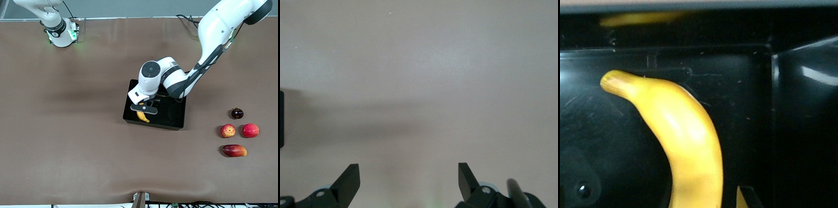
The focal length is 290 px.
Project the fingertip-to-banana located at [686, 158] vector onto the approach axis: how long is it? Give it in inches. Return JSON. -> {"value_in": 0.8}
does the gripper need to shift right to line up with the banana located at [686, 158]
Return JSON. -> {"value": true}
